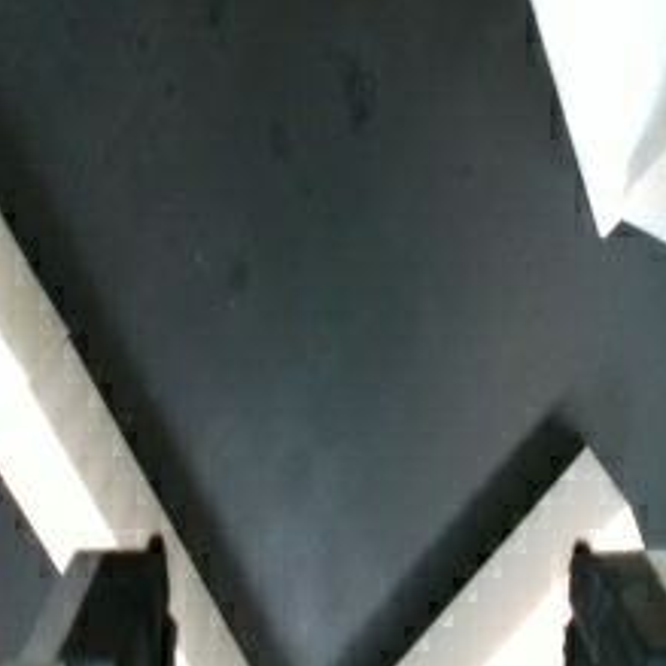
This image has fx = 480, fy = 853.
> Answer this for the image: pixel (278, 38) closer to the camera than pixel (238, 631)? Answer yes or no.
Yes.
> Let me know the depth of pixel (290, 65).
17.5 cm.
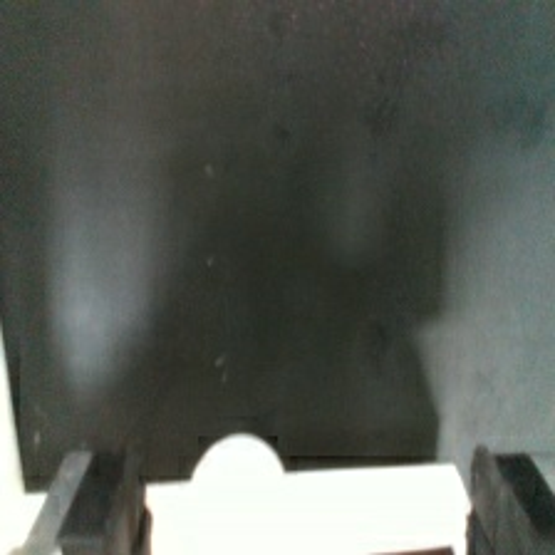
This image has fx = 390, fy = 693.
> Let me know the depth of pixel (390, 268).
9.7 cm.
